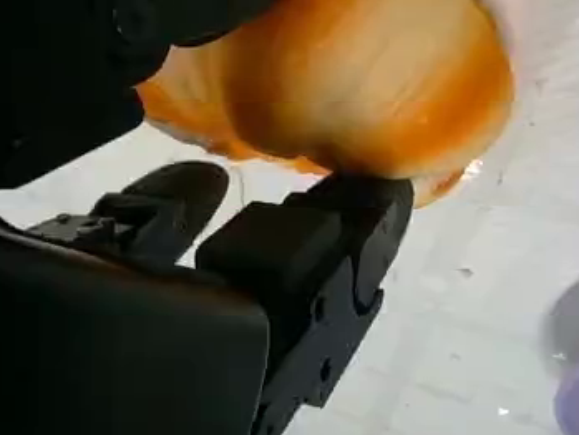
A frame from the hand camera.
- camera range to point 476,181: 19.8 centimetres
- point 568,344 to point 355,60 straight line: 17.9 centimetres
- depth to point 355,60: 13.2 centimetres
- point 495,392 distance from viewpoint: 31.5 centimetres
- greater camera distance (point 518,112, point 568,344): Point 568,344
